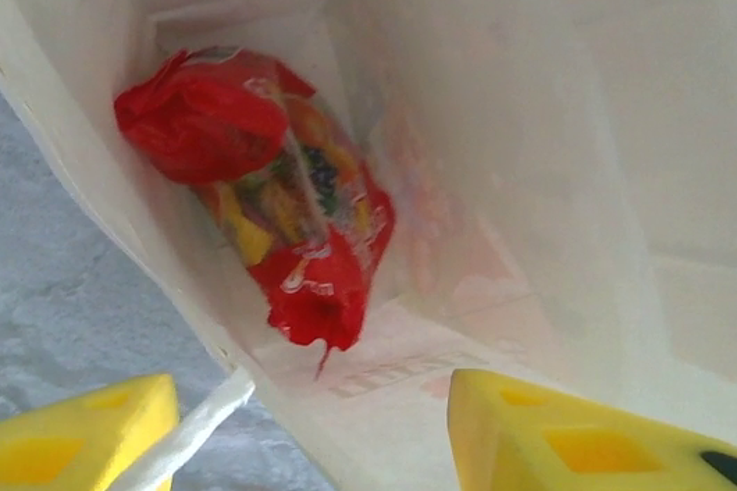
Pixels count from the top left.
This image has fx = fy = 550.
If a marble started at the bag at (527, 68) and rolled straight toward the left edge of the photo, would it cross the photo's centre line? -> yes
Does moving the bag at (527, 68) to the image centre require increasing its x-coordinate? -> no
